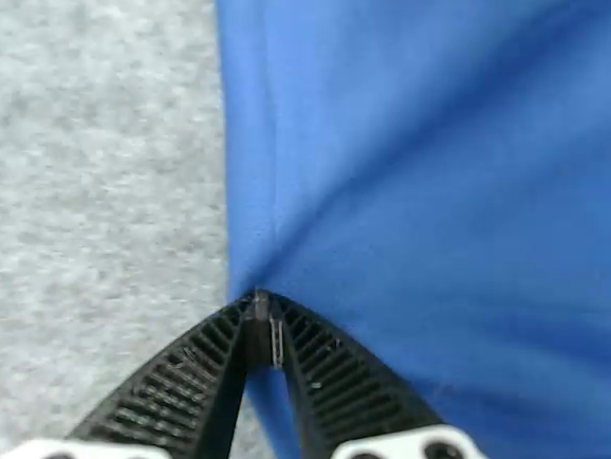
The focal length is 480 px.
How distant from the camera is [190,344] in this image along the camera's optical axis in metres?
0.101

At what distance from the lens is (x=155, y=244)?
4.75 inches

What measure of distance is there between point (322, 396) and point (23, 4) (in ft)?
0.380

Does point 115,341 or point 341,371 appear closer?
point 341,371

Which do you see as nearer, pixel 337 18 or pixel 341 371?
pixel 341 371

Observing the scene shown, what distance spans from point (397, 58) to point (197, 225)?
0.215 feet

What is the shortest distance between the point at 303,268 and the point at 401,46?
6.1 centimetres

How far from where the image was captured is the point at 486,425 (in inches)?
5.02

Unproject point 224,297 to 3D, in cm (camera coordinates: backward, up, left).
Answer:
(-12.3, -1.7, 2.1)

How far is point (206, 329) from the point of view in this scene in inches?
4.20

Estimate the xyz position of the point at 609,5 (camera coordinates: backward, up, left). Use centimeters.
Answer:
(-12.4, 5.7, -7.7)

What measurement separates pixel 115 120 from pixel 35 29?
0.096 ft

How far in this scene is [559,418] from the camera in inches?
5.07

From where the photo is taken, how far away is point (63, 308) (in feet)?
0.388

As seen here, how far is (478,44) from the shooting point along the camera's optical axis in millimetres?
122

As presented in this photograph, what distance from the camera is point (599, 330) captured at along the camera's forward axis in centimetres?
12.8

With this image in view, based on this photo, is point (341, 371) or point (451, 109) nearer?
point (341, 371)
